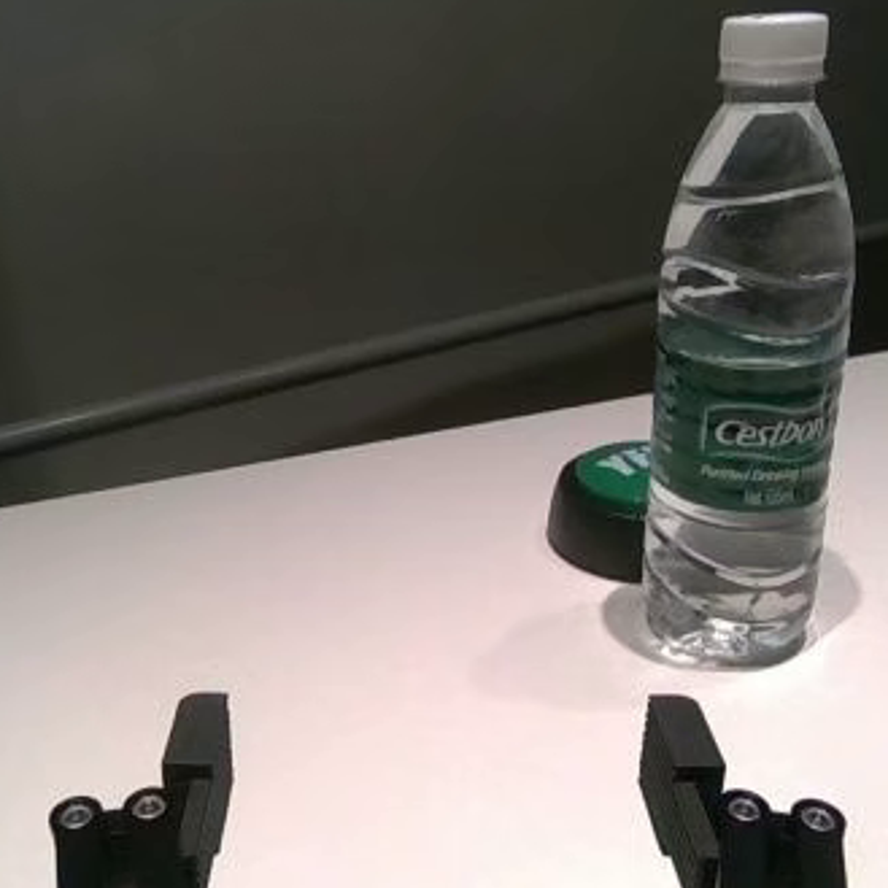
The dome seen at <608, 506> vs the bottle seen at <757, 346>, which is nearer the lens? Measured from the camera, the closer of the dome seen at <608, 506> and the bottle seen at <757, 346> is the bottle.
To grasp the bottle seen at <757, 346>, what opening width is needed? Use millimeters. The physical width of the bottle seen at <757, 346> comes out to 64 mm.
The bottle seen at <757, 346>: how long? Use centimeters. The actual length of the bottle seen at <757, 346> is close to 23.6 cm.
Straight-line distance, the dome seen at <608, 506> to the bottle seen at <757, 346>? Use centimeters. The actual distance between the dome seen at <608, 506> and the bottle seen at <757, 346> is close to 13.0 cm.
